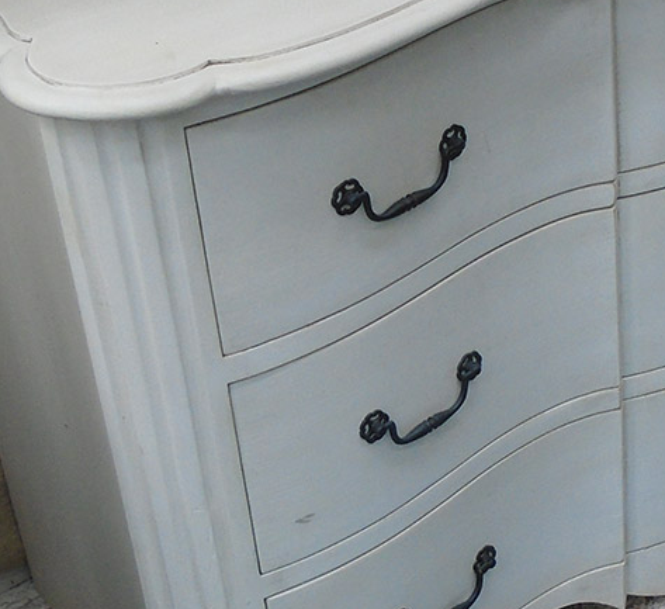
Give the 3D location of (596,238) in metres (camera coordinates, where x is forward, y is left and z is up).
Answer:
(1.39, -0.24, 0.06)

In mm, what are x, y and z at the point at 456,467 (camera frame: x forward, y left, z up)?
(1394, -112, -148)

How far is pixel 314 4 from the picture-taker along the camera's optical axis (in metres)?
1.12

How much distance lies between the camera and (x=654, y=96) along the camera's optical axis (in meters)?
1.33

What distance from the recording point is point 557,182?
1337 mm

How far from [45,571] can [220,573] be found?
1.64 feet

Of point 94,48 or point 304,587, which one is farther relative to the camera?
point 304,587

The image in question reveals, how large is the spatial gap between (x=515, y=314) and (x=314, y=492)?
25cm

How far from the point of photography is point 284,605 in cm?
133

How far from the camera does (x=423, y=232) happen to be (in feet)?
4.12

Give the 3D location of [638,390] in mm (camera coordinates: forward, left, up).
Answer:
(1508, -304, -85)

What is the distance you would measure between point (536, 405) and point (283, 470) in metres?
0.29

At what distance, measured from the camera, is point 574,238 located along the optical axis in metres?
1.38

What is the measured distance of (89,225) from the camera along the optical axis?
115cm

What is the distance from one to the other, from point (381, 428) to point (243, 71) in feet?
1.21

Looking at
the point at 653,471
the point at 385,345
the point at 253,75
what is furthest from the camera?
the point at 653,471

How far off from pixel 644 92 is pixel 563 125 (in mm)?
85

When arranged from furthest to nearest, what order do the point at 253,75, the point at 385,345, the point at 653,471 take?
the point at 653,471 > the point at 385,345 > the point at 253,75

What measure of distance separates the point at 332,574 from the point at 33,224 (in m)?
0.39

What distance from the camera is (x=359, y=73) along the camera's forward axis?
1.14 m

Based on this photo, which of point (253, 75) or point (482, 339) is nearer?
point (253, 75)

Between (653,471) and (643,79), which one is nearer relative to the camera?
(643,79)

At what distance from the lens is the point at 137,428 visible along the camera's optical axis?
4.05 ft
